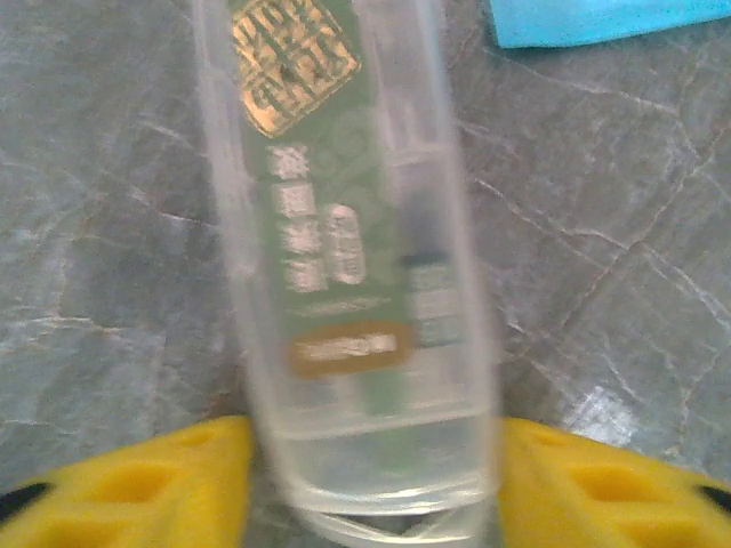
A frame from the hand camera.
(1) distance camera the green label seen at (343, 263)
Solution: 91 millimetres
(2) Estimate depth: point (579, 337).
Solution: 94 millimetres
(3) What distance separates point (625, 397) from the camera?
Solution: 93 millimetres
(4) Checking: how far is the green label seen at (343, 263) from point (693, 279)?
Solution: 74 millimetres
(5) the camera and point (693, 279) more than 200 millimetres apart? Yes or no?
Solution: no
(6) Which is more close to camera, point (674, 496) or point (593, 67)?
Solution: point (674, 496)
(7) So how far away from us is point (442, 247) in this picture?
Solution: 94 millimetres
